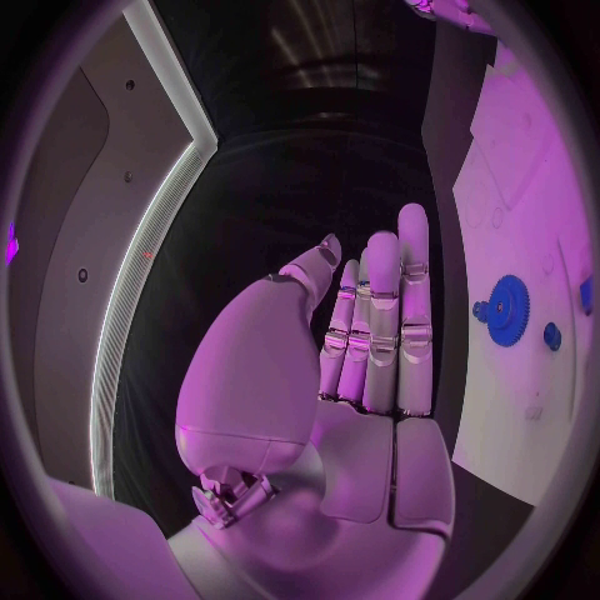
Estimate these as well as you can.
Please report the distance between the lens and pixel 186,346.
75.1 centimeters

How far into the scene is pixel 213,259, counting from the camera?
85.8 centimeters

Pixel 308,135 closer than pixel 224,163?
yes

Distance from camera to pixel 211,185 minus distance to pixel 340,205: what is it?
36.7 centimeters

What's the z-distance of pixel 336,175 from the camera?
78.8 centimeters

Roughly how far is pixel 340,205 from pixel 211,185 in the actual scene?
101.9 centimeters

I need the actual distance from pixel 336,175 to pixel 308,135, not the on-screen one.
43.3 centimeters

